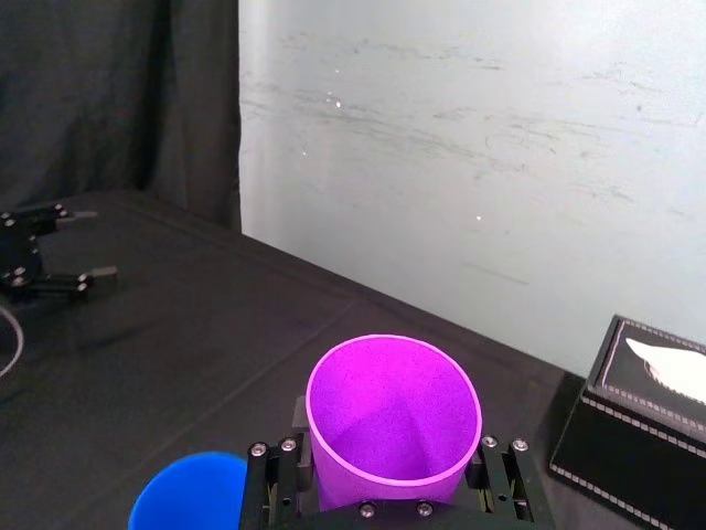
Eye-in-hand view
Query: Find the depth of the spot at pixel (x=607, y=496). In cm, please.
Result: 32.2
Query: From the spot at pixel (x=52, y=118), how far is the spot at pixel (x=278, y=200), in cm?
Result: 45.0
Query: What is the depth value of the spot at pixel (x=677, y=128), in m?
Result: 0.543
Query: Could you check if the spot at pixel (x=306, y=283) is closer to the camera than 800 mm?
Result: yes
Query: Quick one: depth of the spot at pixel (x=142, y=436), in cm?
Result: 35.0
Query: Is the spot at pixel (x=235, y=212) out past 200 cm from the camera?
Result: no
